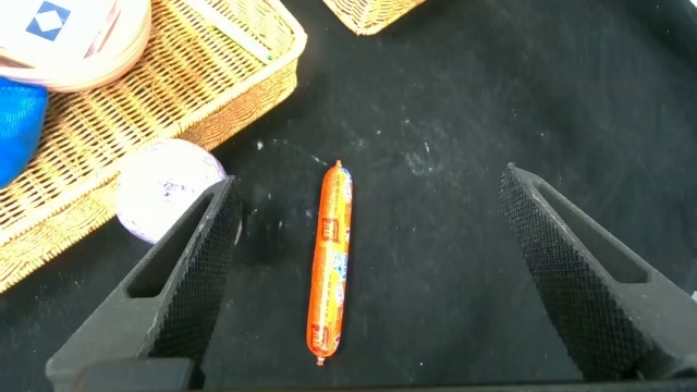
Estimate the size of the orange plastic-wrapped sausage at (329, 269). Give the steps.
Real span ≈ 17.7 cm
Opposite edges: (320, 365), (340, 161)
Span in pixels = √((340 − 320)² + (365 − 161)²) = 205 px
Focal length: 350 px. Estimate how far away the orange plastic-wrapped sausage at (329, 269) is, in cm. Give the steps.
Distance from the camera = focal length × real span ÷ span in pixels = 350 × 17.7 ÷ 205 = 30.2 cm
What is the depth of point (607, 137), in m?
0.448
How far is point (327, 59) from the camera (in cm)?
38.8
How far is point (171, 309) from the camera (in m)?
0.077
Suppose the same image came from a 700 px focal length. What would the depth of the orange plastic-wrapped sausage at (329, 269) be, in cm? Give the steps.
Distance from the camera = focal length × real span ÷ span in pixels = 700 × 17.7 ÷ 205 = 60.4 cm
